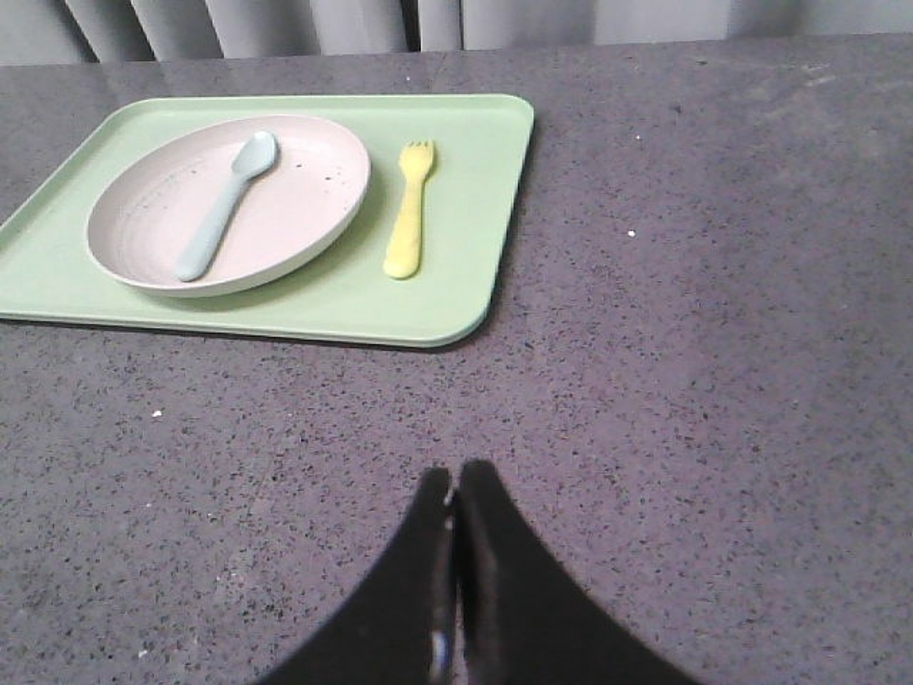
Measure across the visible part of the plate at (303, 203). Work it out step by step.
Physical size ≈ 19.3 cm
Edges: (88, 247), (370, 166)
Size in the image = √((370 - 88)² + (247 - 166)²) = 293 px
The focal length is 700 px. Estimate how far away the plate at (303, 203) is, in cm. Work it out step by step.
Distance from the camera = focal length × physical size / size in the image = 700 × 19.3 / 293 = 46.1 cm
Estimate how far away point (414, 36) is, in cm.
68.5
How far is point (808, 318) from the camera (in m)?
0.381
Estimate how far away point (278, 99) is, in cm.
60.8
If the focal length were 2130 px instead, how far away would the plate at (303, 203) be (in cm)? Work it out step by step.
Distance from the camera = focal length × physical size / size in the image = 2130 × 19.3 / 293 = 140.3 cm
